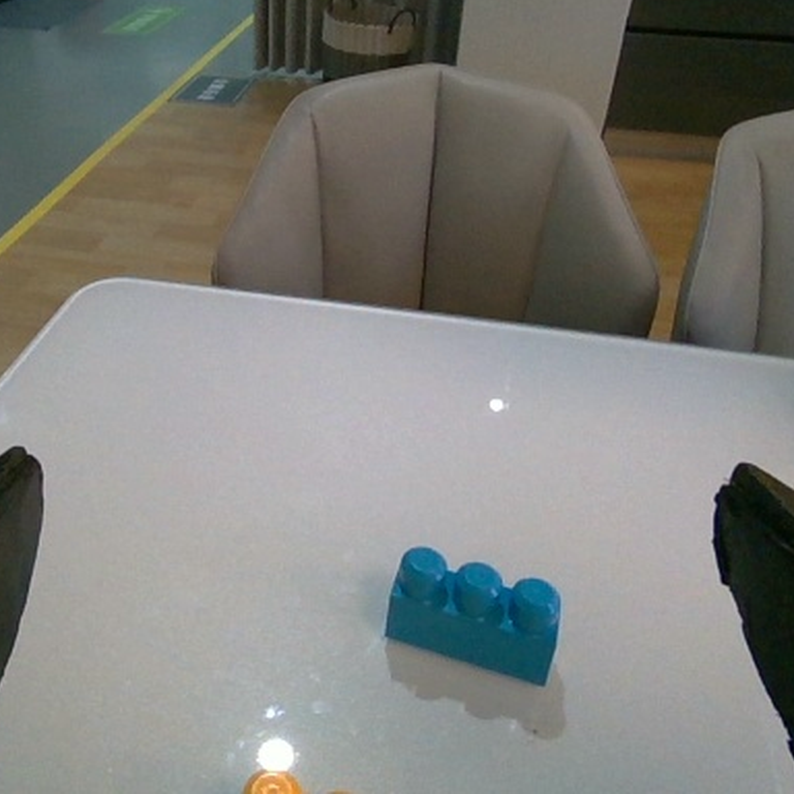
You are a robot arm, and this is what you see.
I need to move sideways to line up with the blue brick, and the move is 7.6 cm to the right.
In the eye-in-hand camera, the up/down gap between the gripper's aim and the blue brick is 30.5 cm down.
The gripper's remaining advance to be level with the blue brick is 23.4 cm.
